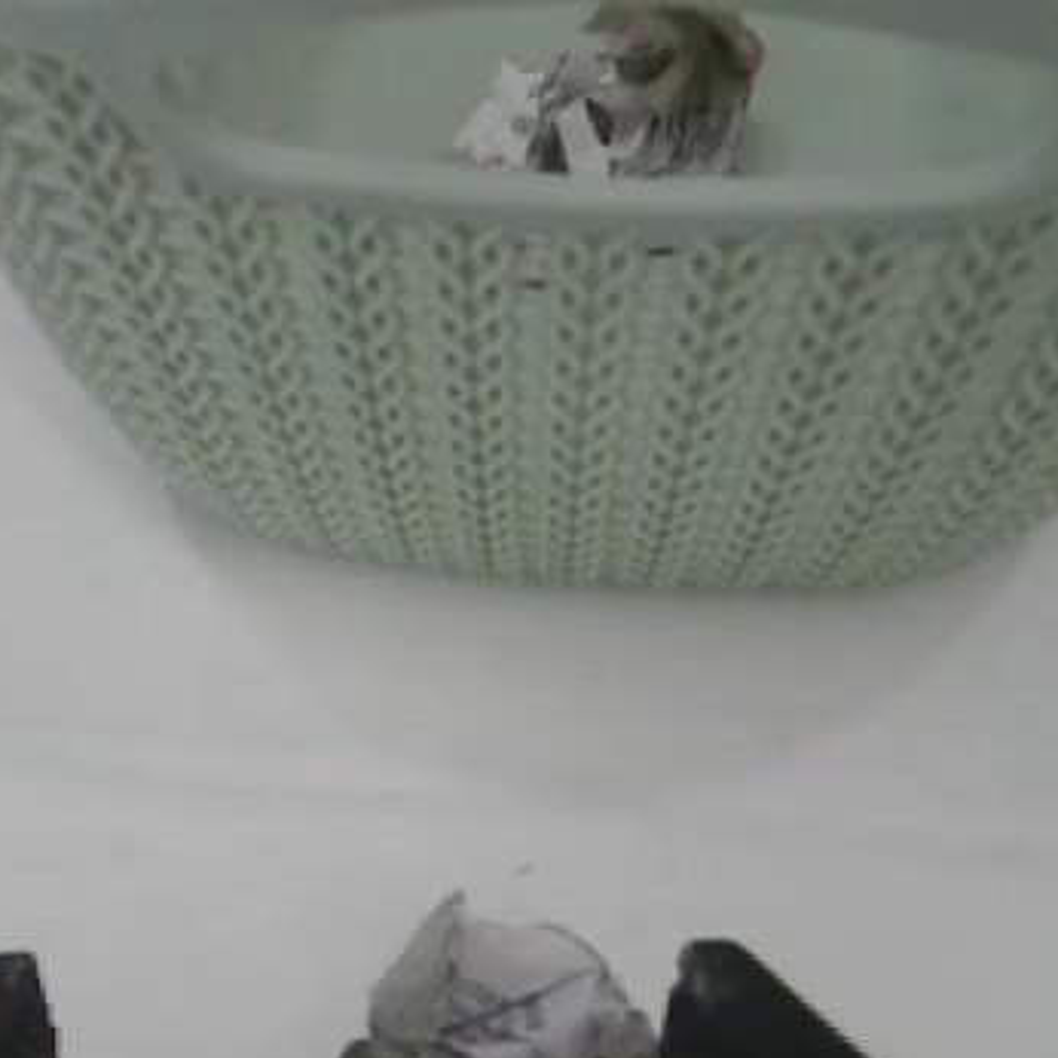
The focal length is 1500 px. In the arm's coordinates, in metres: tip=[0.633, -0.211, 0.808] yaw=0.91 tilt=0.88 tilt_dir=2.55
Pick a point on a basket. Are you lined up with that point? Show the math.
Basket: at (839, 365)
Going straight down, the gripper lands at: (358, 1033)
Offset right in the picture ~ 0.046 m
Offset up in the picture ~ 0.053 m
Picture right, in the arm's axes = (cos(yaw), sin(yaw)) = (cos(0.91), sin(0.91)) = (0.614, 0.790)
Picture up, in the arm's axes = (-sin(yaw), cos(yaw)) = (-0.790, 0.614)
Move = offset right * picture right + offset up * picture up = 0.046 * (0.614, 0.790) + 0.053 * (-0.790, 0.614) = (-0.014, 0.069) m
Target = tip + move = (0.633, -0.211) + (-0.014, 0.069) = (0.619, -0.142) m
Distance to move = sqrt((-0.014)**2 + 0.069**2) = 0.070 m
Lined up (within 0.02 m)? 0.070 >= 0.02, so no
